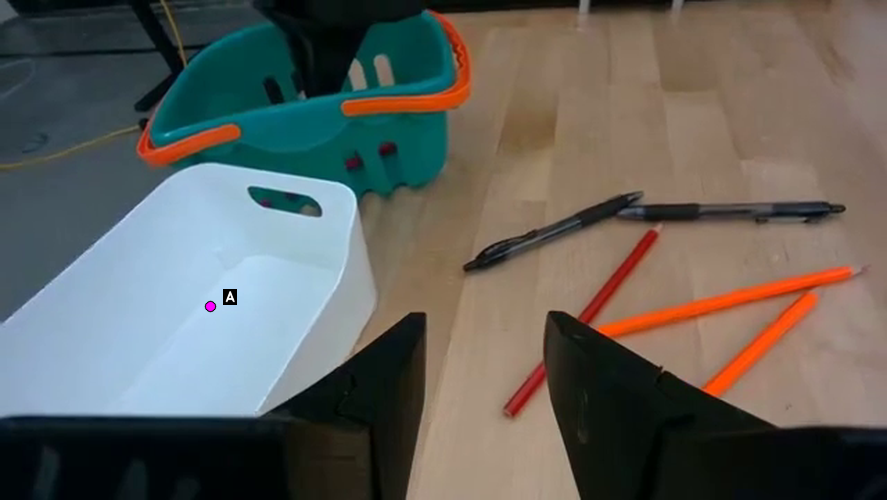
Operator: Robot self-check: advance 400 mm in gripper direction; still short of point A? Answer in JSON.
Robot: {"result": false}
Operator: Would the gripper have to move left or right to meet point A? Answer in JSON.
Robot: {"result": "left"}
